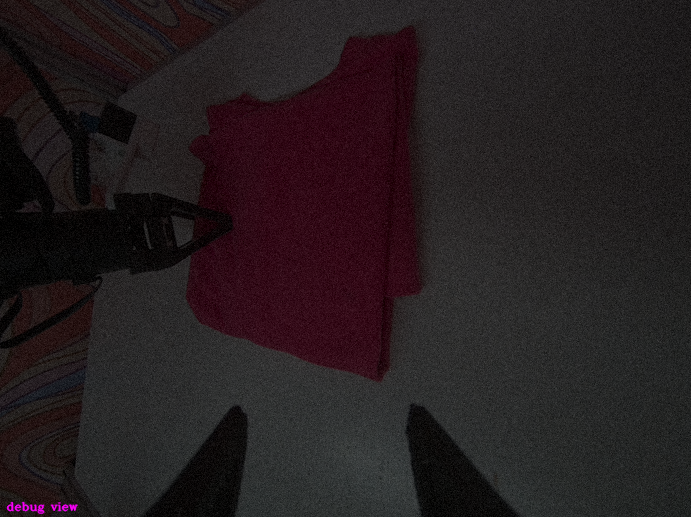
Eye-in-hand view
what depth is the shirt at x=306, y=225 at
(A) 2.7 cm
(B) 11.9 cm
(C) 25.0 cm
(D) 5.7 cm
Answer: (C)
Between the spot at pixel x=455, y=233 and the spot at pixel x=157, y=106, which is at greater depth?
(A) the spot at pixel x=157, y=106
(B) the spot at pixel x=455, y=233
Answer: (A)
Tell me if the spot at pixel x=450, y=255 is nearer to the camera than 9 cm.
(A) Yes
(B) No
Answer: (B)
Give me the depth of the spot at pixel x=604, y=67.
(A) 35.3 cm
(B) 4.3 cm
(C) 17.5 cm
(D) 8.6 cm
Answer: (C)
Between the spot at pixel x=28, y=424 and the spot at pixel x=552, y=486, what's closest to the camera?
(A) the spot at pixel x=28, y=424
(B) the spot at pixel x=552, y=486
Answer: (B)
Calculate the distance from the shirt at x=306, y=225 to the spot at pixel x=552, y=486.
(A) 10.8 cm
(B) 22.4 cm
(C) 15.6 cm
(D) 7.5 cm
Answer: (B)
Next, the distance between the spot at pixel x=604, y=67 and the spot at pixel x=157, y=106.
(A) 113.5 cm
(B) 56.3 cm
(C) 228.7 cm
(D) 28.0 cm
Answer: (B)
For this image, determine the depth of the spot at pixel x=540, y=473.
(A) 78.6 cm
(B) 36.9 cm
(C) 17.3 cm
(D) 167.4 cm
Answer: (C)
